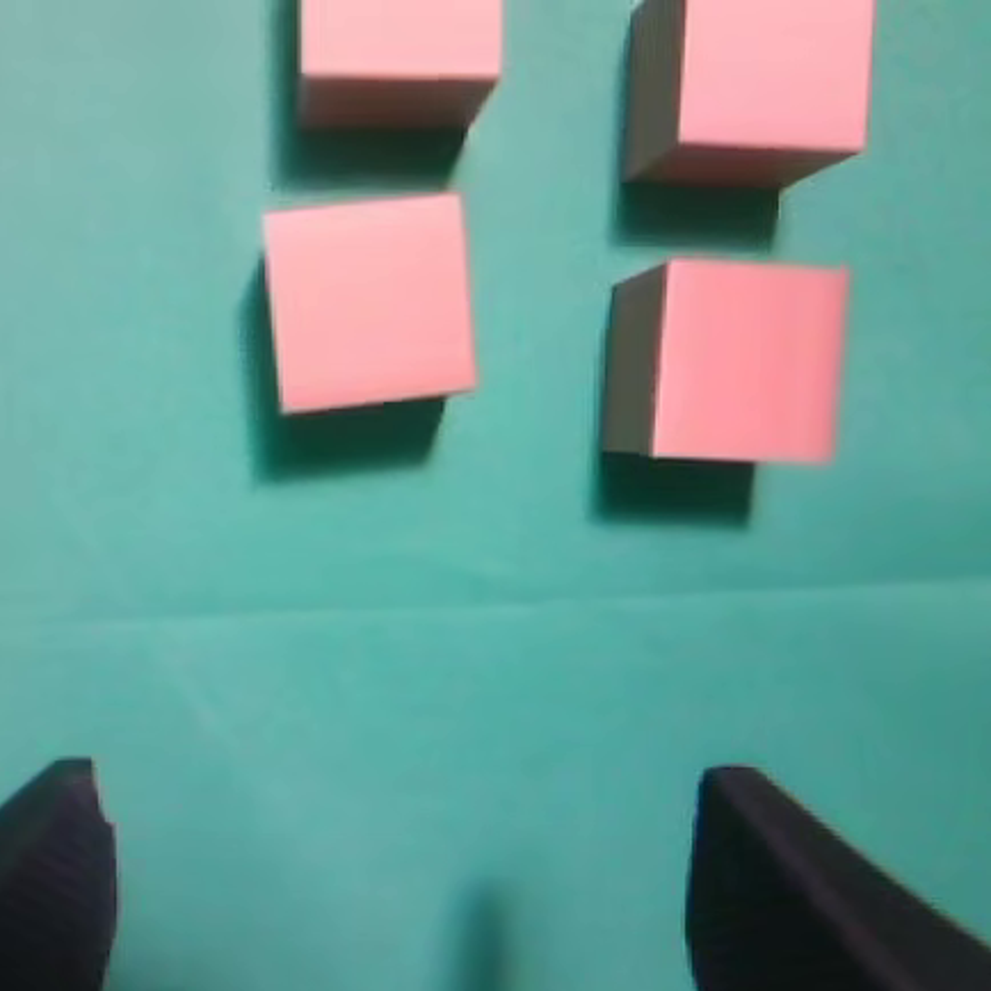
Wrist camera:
Distance of the pink-topped cube @ (368, 275) from the lens, in meters? Tell me briefly.

The depth of the pink-topped cube @ (368, 275) is 0.167 metres.

What's the pink-topped cube @ (368, 275)'s width, in meters? Tell me briefly.

The real width of the pink-topped cube @ (368, 275) is roughly 0.029 metres.

